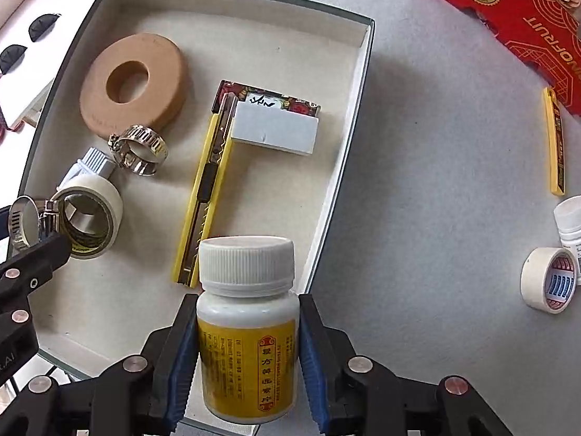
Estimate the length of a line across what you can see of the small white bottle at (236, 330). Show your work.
True span ≈ 3.1 cm
Opposite edges: (198, 330), (297, 330)
Apparent span = 297 - 198 = 99 px
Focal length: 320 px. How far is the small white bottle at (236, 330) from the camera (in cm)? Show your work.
Depth = focal length × true span / apparent span = 320 × 3.1 / 99 = 10.0 cm
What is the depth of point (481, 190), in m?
0.196
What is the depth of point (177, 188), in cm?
20.8
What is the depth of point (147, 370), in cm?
7.4
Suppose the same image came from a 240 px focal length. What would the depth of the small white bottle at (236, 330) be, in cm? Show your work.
Depth = focal length × true span / apparent span = 240 × 3.1 / 99 = 7.5 cm
